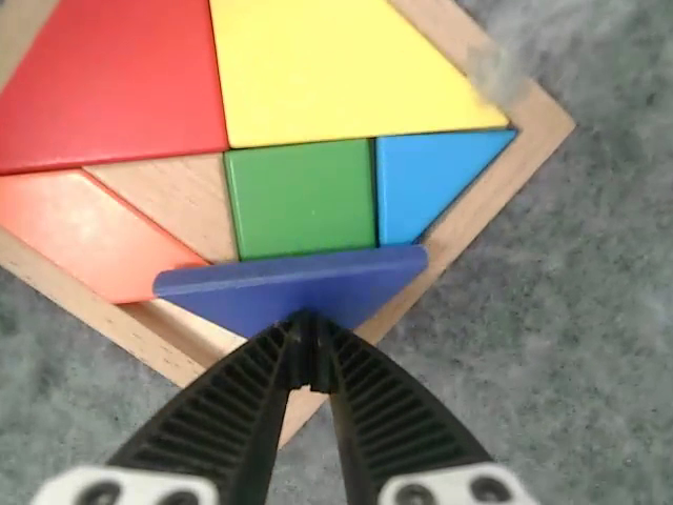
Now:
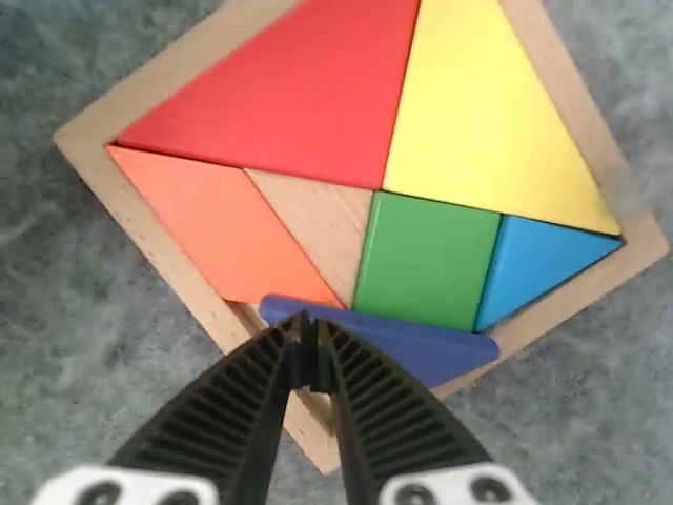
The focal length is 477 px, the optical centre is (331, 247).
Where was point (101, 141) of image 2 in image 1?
out of view
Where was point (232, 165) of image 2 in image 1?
[70, 167]
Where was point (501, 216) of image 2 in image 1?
[369, 140]
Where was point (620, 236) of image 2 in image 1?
[511, 124]
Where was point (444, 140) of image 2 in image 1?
[279, 76]
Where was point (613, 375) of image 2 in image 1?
[562, 278]
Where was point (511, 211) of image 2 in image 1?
[379, 133]
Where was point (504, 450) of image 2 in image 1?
[464, 386]
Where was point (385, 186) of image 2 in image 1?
[232, 144]
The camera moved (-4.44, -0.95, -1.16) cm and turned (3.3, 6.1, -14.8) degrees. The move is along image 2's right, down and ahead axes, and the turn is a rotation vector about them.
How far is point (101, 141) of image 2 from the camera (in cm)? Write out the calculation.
Match in image 1: out of view, so can't triangulate
Depth by eye ≈ 12.2 cm
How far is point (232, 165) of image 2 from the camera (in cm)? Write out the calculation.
Match in image 1: (70, 167)
Lens distortion: small
With the camera's turn undone = (70, 167) rotated by (-3.3, -6.1, 14.8) degrees = (32, 117)
Shift in x = 32 - 232 = -200 px
Pixels from centre = 32 - 331 = -299 px
Depth = (focal length · move right - pixels from centre · move ahead) / shift = (477 · (-4.44) - (-299) · (-1.16)) / (-200) = (-2117.88 - 346.84) / (-200) = -2464.72 / (-200) = 12.3 cm
